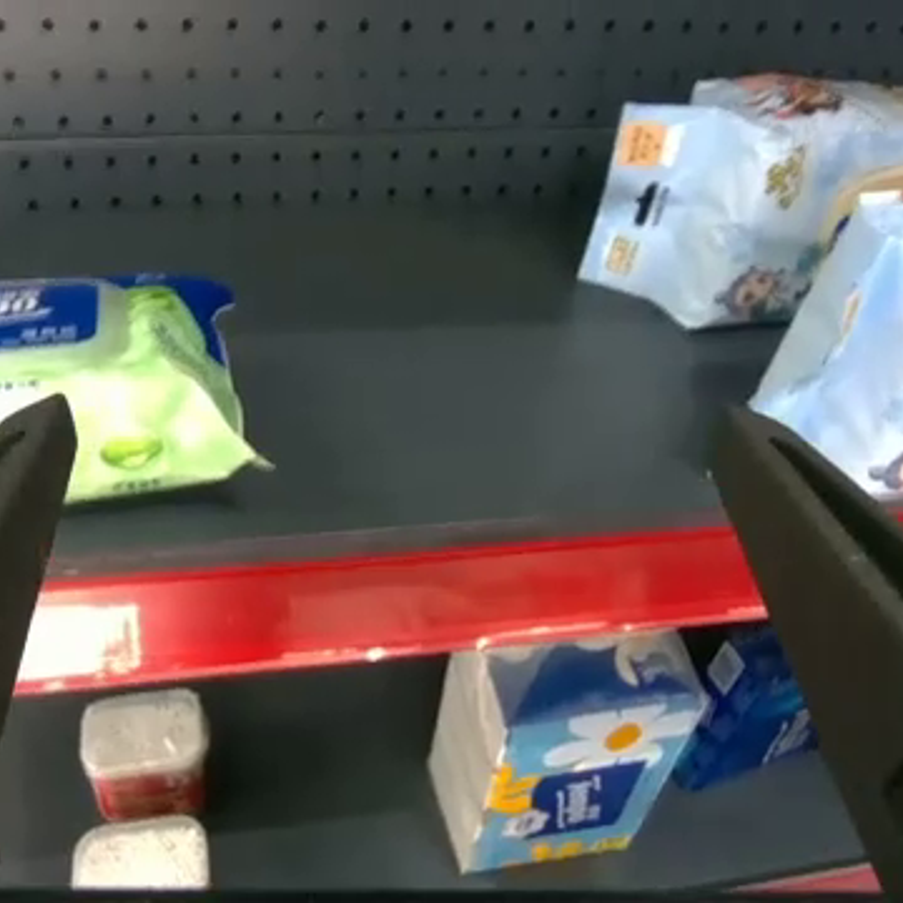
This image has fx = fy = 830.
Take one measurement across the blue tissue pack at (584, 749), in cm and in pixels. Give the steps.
Actual size ≈ 20.1 cm
Edges: (429, 766), (689, 738)
Size in pixels = √((689 - 429)² + (766 - 738)²) = 262 px
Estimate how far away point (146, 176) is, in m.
0.498
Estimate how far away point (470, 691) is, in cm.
56.0
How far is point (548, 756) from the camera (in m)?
0.525
